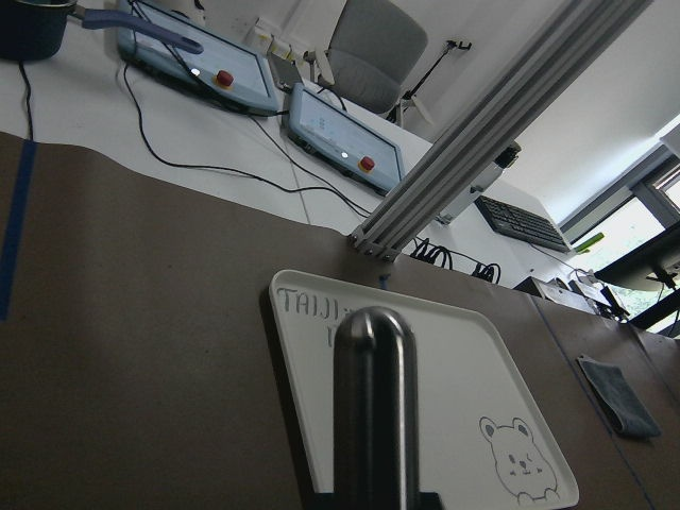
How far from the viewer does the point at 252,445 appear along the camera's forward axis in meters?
0.374

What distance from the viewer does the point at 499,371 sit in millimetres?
668

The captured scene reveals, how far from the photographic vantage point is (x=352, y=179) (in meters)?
1.014

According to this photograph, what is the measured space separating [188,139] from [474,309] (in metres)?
0.507

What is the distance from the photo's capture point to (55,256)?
0.375m

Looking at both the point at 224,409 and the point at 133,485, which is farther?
the point at 224,409

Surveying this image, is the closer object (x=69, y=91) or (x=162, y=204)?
(x=162, y=204)

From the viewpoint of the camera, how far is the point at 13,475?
10.76 inches

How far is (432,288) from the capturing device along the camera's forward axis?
2.294 feet

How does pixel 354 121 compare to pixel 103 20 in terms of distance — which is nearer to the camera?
pixel 103 20

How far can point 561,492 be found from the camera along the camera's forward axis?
576 mm

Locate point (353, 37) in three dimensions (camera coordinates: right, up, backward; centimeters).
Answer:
(5.2, 90.1, -202.1)

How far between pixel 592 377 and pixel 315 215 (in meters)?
0.540

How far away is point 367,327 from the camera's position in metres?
0.113

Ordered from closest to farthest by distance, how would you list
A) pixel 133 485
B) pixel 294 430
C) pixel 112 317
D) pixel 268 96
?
pixel 133 485 → pixel 112 317 → pixel 294 430 → pixel 268 96

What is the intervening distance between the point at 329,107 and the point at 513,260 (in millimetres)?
605

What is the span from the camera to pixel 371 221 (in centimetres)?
62.6

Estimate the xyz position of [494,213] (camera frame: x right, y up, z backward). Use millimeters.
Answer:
(432, 126, -1387)

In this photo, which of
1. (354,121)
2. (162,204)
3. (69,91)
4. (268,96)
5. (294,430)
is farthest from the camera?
(354,121)

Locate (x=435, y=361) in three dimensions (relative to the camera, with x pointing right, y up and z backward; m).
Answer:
(0.113, -0.124, -0.591)

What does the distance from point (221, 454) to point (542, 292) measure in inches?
34.51

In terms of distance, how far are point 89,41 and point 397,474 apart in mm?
867

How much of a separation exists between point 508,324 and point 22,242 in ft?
2.158
